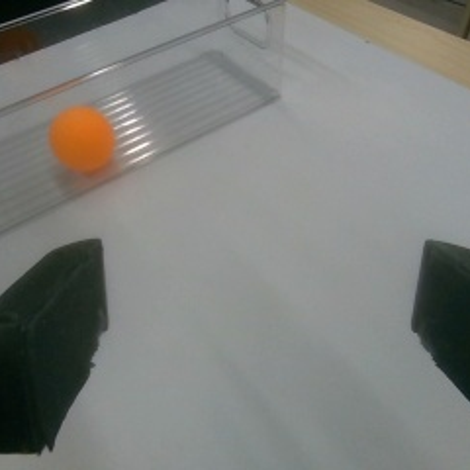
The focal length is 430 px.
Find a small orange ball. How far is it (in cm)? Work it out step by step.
Location: (81, 136)
Edge pixels: (49, 139), (114, 139)
Size in pixels = 114 - 49 = 65 px
Physical size ~ 3.7 cm
Depth = focal length * physical size / size in pixels = 430 * 3.7 / 65 = 24.5 cm
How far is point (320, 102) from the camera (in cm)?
31.6
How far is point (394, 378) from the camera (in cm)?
18.9
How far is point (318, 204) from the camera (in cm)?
25.6
